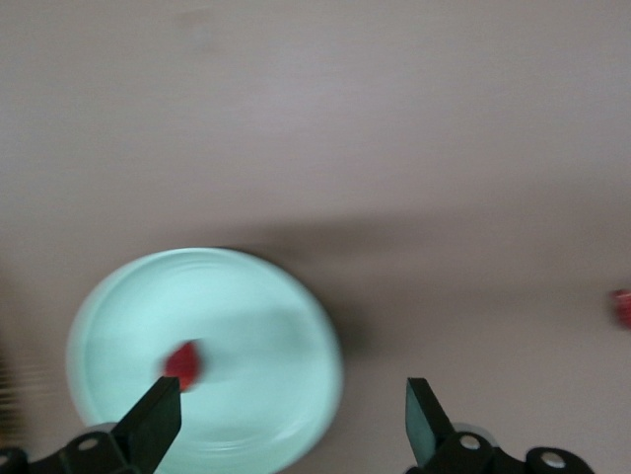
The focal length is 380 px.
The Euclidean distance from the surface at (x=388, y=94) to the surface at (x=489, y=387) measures 25.3 cm.
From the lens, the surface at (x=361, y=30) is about 26.5 cm away.
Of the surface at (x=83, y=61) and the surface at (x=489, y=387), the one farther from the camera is the surface at (x=489, y=387).
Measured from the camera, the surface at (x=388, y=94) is 27.4 cm away.
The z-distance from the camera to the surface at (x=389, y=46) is 26.7 cm.
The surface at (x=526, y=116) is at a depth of 27.8 cm.
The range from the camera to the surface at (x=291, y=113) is 27.6 cm.
